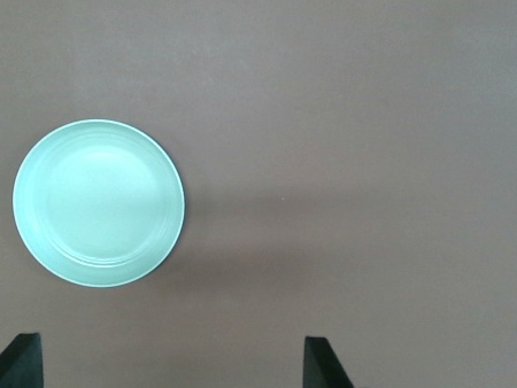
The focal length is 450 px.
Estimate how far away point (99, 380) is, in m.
0.568
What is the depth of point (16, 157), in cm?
52.9
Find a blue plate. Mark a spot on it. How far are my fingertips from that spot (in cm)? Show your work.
Where the fingertips would meet: pixel (177, 346), depth ≈ 16.4 cm
Blue plate: pixel (97, 200), depth ≈ 53.2 cm
Forward = object depth - fingertip depth = 53.2 - 16.4 = 36.8 cm
Right of the fingertips ≈ -12.0 cm
Down from the fingertips ≈ -4.1 cm
Total distance = √(forward² + right² + down²) = √(36.8² + (-12.0)² + (-4.1)²) = 38.9 cm
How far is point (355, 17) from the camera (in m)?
0.510
